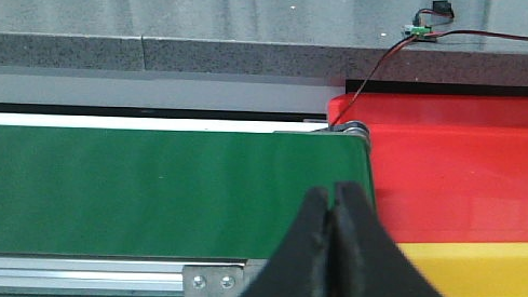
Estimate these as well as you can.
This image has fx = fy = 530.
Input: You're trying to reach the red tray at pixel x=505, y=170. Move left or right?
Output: Right.
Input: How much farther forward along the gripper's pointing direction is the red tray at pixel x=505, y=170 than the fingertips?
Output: 0.362 metres.
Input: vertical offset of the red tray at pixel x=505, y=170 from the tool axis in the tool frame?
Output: 0.193 metres down.
